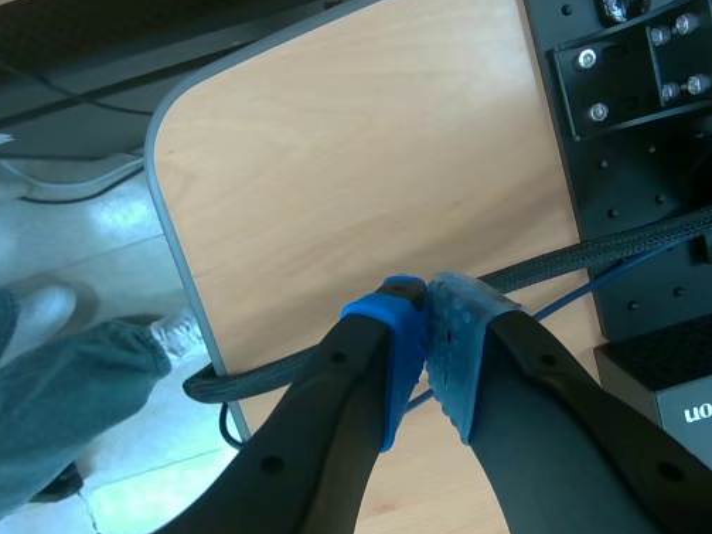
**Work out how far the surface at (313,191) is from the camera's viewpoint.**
Approximately 0.333m

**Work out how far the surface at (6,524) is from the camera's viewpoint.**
Approximately 1.185m

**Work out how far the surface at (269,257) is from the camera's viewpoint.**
Approximately 0.340m

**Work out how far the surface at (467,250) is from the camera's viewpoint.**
Approximately 0.336m

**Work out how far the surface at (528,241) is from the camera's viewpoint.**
Approximately 0.335m

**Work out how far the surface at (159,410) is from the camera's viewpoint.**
Approximately 1.132m

